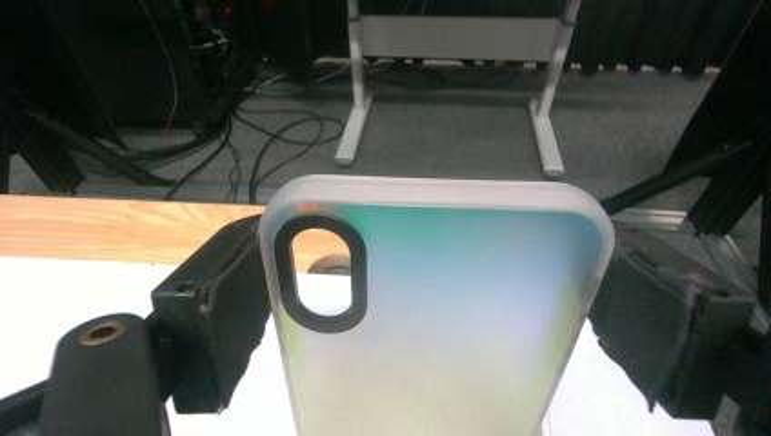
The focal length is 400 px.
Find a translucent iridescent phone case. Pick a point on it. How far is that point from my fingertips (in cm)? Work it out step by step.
Where the fingertips would meet: pixel (415, 240), depth ≈ 11.2 cm
Translucent iridescent phone case: pixel (437, 318), depth ≈ 8.0 cm
Forward = object depth - fingertip depth = 8.0 - 11.2 = -3.2 cm
Right of the fingertips ≈ 0.2 cm
Down from the fingertips ≈ 1.4 cm
Distance = √(forward² + right² + down²) = √((-3.2)² + 0.2² + 1.4²) = 3.5 cm
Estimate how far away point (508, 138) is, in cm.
157.3
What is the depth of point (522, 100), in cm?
177.3
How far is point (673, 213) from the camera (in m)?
1.258
